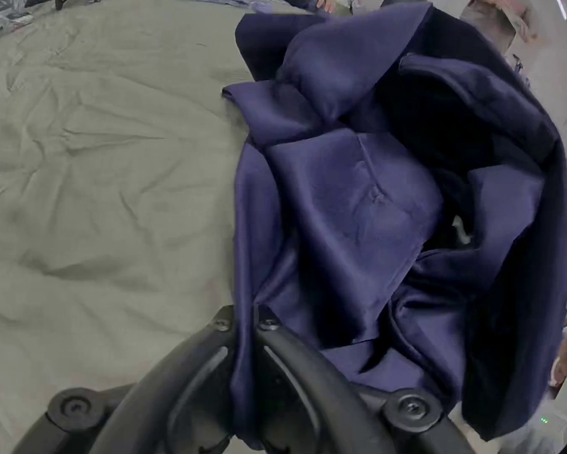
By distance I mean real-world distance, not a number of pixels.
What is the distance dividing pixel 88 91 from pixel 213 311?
8.47 inches

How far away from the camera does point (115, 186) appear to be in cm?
11.5

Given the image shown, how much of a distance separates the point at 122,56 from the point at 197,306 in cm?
27.7

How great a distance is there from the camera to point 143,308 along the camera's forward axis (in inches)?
3.71

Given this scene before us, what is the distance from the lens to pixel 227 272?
11.8cm

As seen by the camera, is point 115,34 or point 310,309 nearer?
point 310,309

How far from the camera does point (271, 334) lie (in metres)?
0.087

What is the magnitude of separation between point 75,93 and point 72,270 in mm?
170

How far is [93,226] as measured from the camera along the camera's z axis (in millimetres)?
100

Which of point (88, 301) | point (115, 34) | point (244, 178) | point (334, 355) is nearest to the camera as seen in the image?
point (88, 301)

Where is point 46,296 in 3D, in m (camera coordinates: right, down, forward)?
(-0.113, 0.037, 0.074)

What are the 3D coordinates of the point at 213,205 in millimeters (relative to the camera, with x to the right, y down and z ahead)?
(-40, -12, 133)

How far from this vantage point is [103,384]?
70 millimetres

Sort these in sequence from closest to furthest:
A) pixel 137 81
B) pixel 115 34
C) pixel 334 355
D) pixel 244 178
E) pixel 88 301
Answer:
pixel 88 301, pixel 334 355, pixel 244 178, pixel 137 81, pixel 115 34

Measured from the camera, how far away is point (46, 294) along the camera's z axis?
0.074 meters

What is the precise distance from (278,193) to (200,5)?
0.560 metres

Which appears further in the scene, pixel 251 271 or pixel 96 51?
pixel 96 51

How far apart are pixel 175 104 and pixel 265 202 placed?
119 millimetres

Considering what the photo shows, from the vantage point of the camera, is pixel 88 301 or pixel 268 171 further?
pixel 268 171

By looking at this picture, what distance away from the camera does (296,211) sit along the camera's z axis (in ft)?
0.428

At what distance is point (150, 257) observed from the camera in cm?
10.6

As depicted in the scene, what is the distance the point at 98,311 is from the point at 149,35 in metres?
0.349

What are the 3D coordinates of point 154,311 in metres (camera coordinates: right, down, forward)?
(-0.058, 0.041, 0.095)
